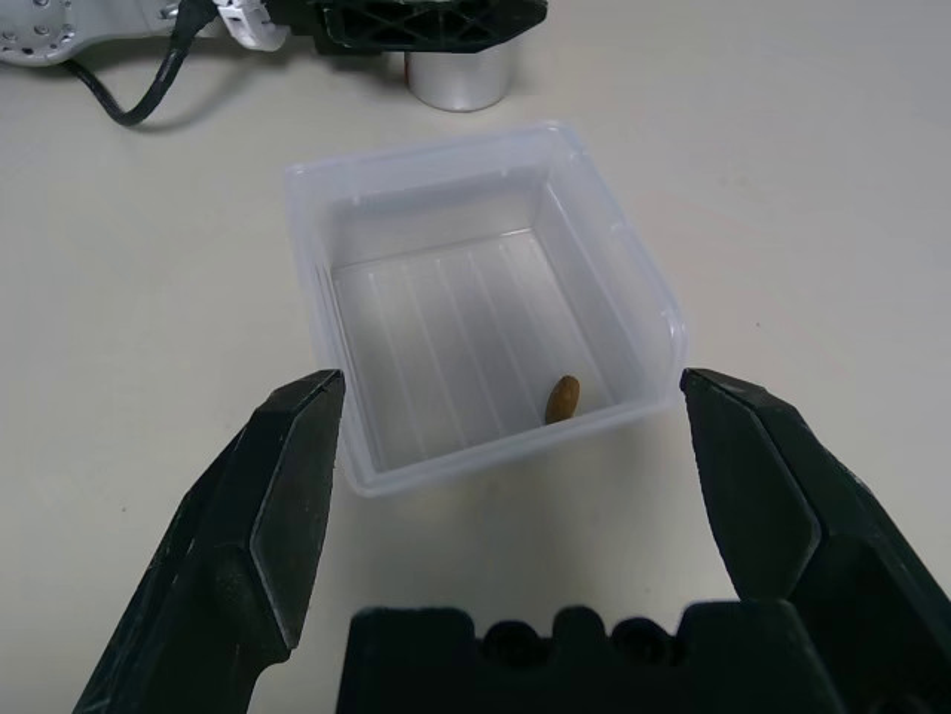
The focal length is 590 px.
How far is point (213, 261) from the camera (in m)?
0.23
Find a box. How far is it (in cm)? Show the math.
Pixel: (543, 274)
Edge pixels: (452, 142), (527, 455)
Apparent size = sqrt((527 - 452)^2 + (455 - 142)^2) = 322 px
Actual size: about 11.4 cm
Depth = focal length * actual size / apparent size = 590 * 11.4 / 322 = 20.9 cm
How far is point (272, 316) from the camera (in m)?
0.22
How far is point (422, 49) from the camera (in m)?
0.26
